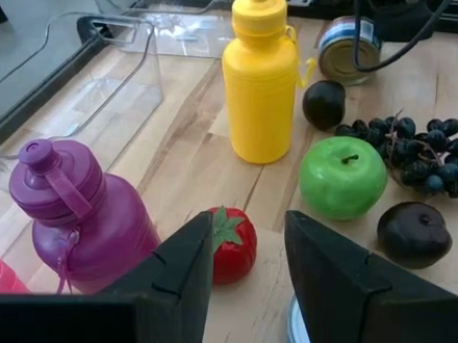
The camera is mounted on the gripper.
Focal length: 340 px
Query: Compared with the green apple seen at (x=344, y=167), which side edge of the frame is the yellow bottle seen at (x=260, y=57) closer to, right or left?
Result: left
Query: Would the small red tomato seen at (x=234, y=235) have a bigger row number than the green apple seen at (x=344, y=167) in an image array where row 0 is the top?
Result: yes
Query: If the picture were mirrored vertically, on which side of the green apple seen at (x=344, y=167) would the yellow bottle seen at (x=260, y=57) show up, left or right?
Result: left
